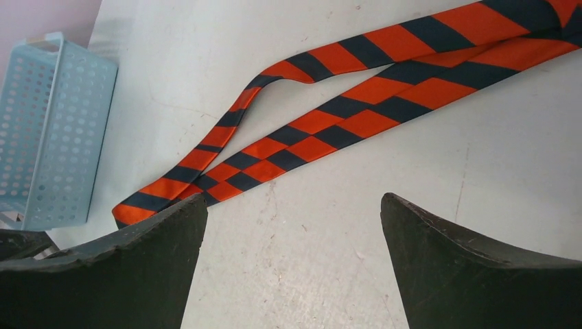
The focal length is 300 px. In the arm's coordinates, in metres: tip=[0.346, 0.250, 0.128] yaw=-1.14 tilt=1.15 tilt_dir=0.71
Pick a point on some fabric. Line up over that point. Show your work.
Fabric: pixel (457, 49)
Going straight down, the gripper lands at: (367, 208)
Offset right in the image ≈ 0.080 m
Offset up in the image ≈ 0.115 m
Image right, in the arm's axes = (cos(yaw), sin(yaw)) = (cos(-1.14), sin(-1.14)) = (0.418, -0.909)
Image up, in the arm's axes = (-sin(yaw), cos(yaw)) = (0.909, 0.418)
Move = offset right * image right + offset up * image up = 0.080 * (0.418, -0.909) + 0.115 * (0.909, 0.418) = (0.138, -0.025) m
Goal = tip + move = (0.346, 0.250) + (0.138, -0.025) = (0.484, 0.225) m
Distance to move = sqrt(0.138^2 + (-0.025)^2) = 0.140 m
Lined up to begin with (within 0.02 m)? 0.140 >= 0.02, so no
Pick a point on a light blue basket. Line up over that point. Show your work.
Light blue basket: pixel (59, 80)
Going straight down, the gripper lands at: (367, 208)
Offset right in the image ≈ -0.400 m
Offset up in the image ≈ 0.186 m
Image right, in the arm's axes = (cos(yaw), sin(yaw)) = (cos(-1.14), sin(-1.14)) = (0.418, -0.909)
Image up, in the arm's axes = (-sin(yaw), cos(yaw)) = (0.909, 0.418)
Move = offset right * image right + offset up * image up = -0.400 * (0.418, -0.909) + 0.186 * (0.909, 0.418) = (0.002, 0.441) m
Goal = tip + move = (0.346, 0.250) + (0.002, 0.441) = (0.348, 0.691) m
Distance to move = sqrt(0.002^2 + 0.441^2) = 0.441 m
Lined up to begin with (within 0.02 m)? 0.441 >= 0.02, so no
